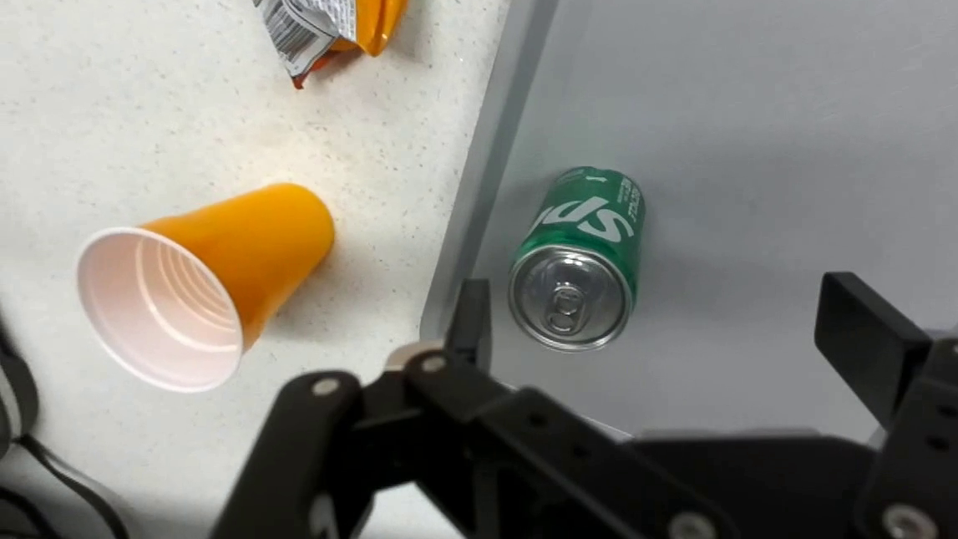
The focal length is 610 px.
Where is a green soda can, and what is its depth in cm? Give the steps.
Pixel: (573, 278)
Opposite edges: (516, 252), (638, 265)
Apparent size = √((638 − 516)² + (265 − 252)²) = 123 px
Real size ≈ 5.3 cm
Distance = focal length × real size ÷ apparent size = 610 × 5.3 ÷ 123 = 26.3 cm
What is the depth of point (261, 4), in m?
0.317
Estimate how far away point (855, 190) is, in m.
0.318
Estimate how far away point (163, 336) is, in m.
0.327
